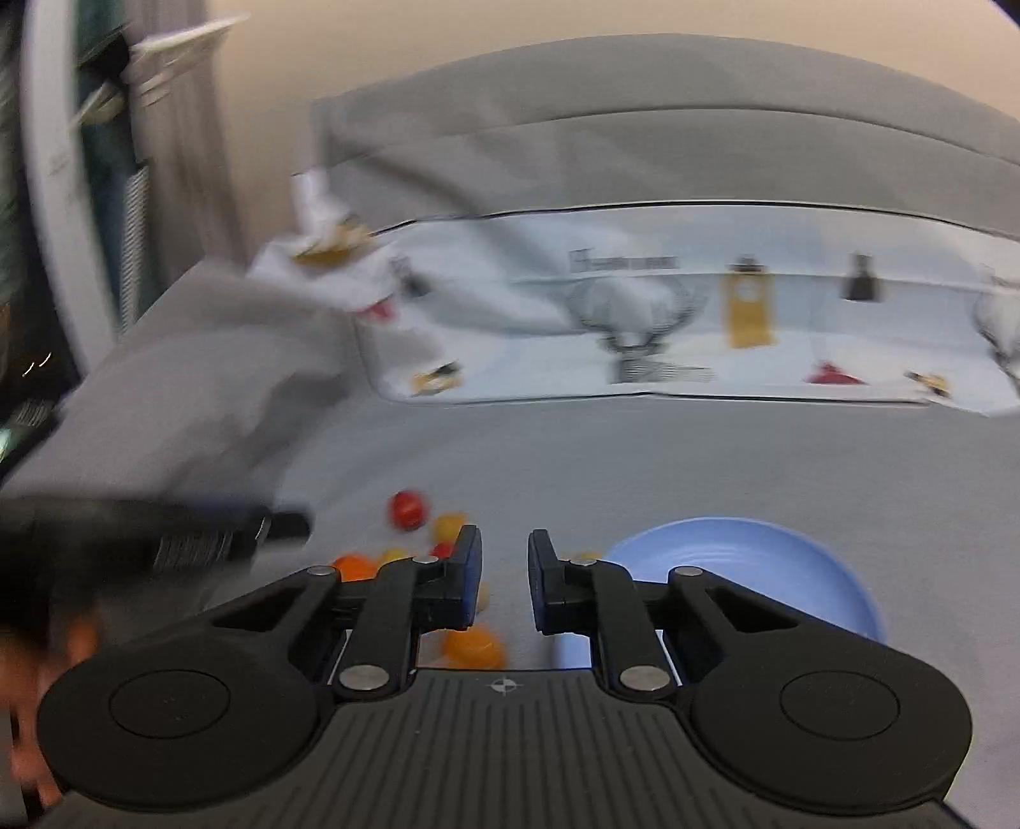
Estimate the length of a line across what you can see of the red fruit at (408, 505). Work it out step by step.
Physical size ≈ 3.2 cm
Edge pixels: (408, 490), (408, 530)
Size in pixels = 530 - 490 = 40 px
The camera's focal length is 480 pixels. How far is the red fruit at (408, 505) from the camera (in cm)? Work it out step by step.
Depth = focal length · physical size / size in pixels = 480 · 3.2 / 40 = 38.4 cm
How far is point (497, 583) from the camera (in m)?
0.32
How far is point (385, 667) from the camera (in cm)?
6.0
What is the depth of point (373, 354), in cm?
51.7
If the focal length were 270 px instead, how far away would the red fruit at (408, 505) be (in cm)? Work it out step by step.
Depth = focal length · physical size / size in pixels = 270 · 3.2 / 40 = 21.6 cm
